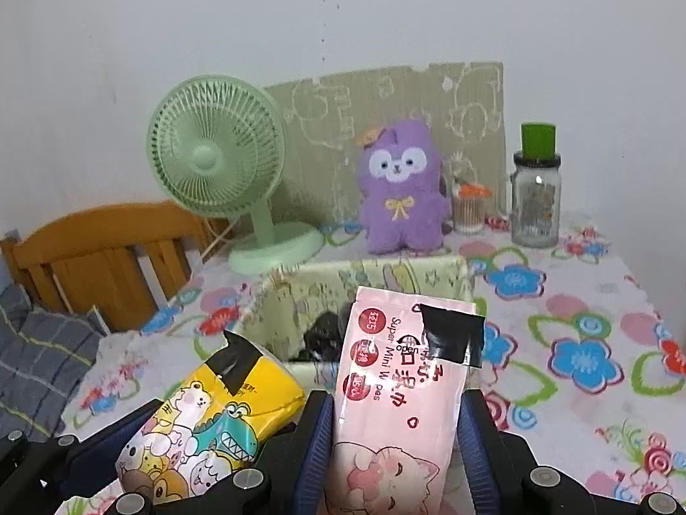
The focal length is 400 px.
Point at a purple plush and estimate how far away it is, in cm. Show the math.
Pixel: (403, 209)
Edge pixels: (360, 188), (439, 183)
Size in pixels = sqrt((439 - 360)^2 + (188 - 183)^2) = 79 px
Physical size ≈ 12.4 cm
Depth = focal length * physical size / size in pixels = 400 * 12.4 / 79 = 62.8 cm
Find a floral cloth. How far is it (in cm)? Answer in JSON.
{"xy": [583, 370], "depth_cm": 36.0}
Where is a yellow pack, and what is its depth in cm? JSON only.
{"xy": [209, 431], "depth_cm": 11.2}
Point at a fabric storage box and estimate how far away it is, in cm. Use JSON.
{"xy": [295, 297], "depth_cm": 41.1}
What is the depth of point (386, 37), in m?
0.561
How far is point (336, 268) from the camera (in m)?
0.389
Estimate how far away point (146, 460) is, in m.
0.108
